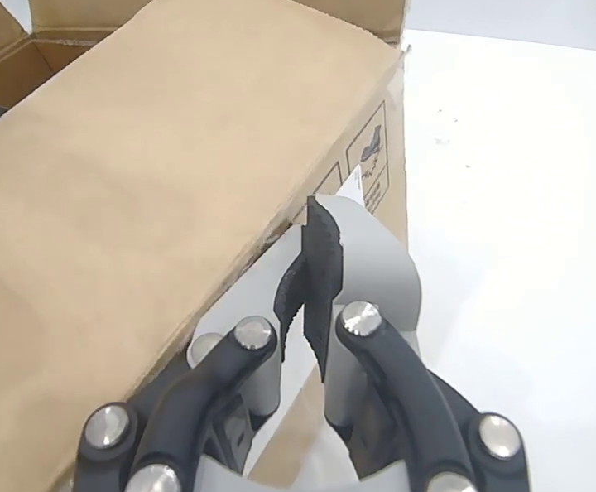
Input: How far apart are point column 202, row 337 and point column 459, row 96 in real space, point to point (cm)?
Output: about 38.1 centimeters
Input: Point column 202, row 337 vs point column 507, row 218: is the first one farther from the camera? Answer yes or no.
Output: no
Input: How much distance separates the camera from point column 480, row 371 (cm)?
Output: about 22.9 centimeters
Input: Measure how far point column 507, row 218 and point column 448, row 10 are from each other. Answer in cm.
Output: about 181.4 centimeters
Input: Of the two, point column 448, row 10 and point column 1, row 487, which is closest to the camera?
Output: point column 1, row 487
